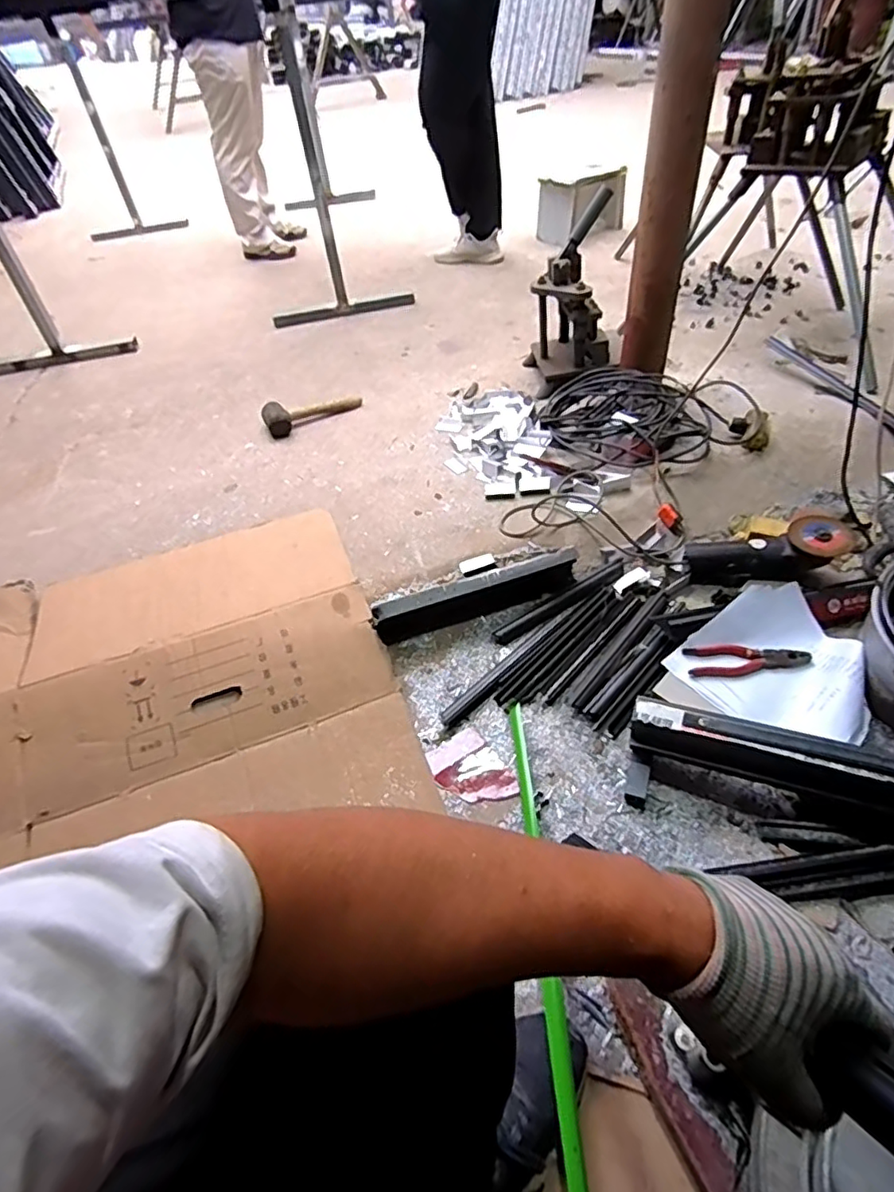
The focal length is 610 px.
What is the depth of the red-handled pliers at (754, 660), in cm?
98.3
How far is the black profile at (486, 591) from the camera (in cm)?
108.1
